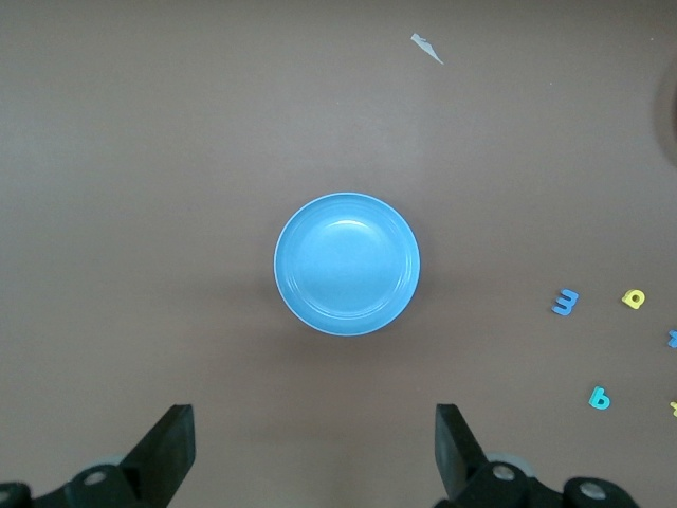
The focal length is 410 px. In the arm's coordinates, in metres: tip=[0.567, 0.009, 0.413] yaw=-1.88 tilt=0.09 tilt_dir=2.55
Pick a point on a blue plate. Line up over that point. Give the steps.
Blue plate: pixel (346, 251)
Spot straight below the gripper: (341, 251)
Gap right in the image ≈ 0.006 m
Gap up in the image ≈ 0.000 m
Image right, in the arm's axes = (cos(yaw), sin(yaw)) = (cos(-1.88), sin(-1.88)) = (-0.304, -0.953)
Image up, in the arm's axes = (-sin(yaw), cos(yaw)) = (0.953, -0.304)
Move = gap right * image right + gap up * image up = 0.006 * (-0.304, -0.953) + 0.000 * (0.953, -0.304) = (-0.002, -0.006) m
Goal = tip + move = (0.567, 0.009) + (-0.002, -0.006) = (0.565, 0.003) m
Distance to move = sqrt((-0.002)^2 + (-0.006)^2) = 0.006 m
Lined up before moving (within 0.02 m)? 0.006 < 0.02, so yes
